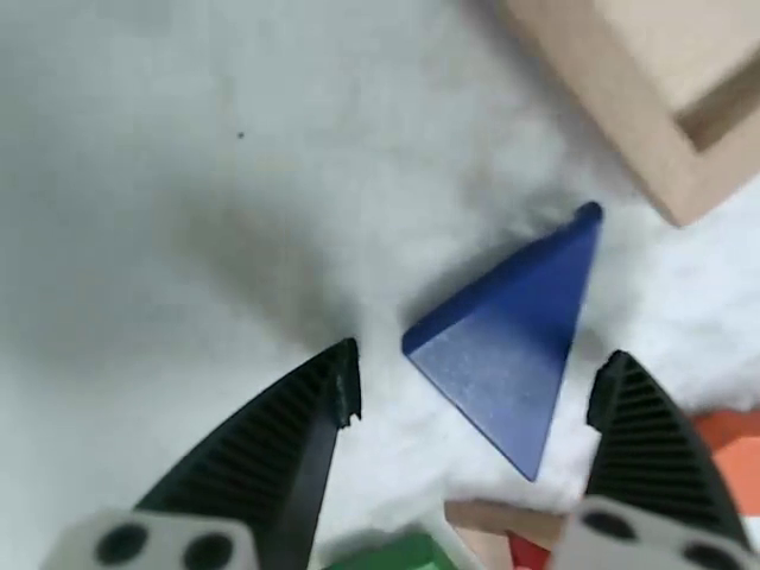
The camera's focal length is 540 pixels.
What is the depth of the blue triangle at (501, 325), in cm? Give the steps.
Physical span ~ 3.3 cm
Endpoints: (435, 308), (571, 344)
Span in pixels = sqrt((571 - 435)**2 + (344 - 308)**2) = 141 px
Distance = focal length * physical span / span in pixels = 540 * 3.3 / 141 = 12.6 cm
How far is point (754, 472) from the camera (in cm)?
14.1
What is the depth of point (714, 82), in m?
0.11
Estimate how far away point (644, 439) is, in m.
0.10
